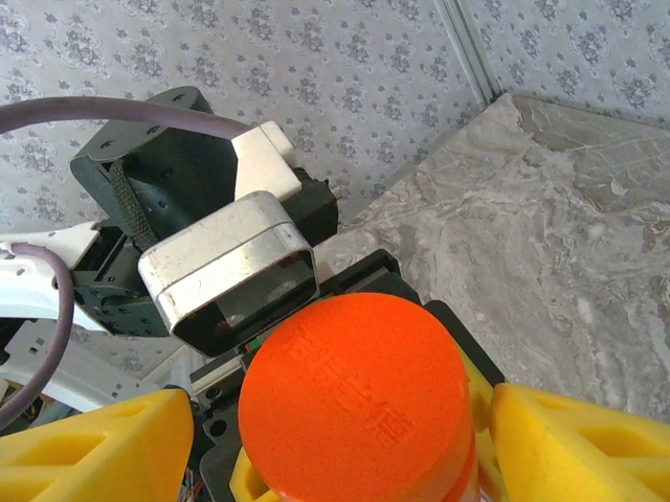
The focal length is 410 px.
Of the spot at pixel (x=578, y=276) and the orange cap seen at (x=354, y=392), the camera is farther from the spot at pixel (x=578, y=276).
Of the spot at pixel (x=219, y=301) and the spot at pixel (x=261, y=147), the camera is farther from the spot at pixel (x=261, y=147).
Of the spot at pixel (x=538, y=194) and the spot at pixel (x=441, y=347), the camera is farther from the spot at pixel (x=538, y=194).
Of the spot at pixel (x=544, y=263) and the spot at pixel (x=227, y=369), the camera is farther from the spot at pixel (x=544, y=263).
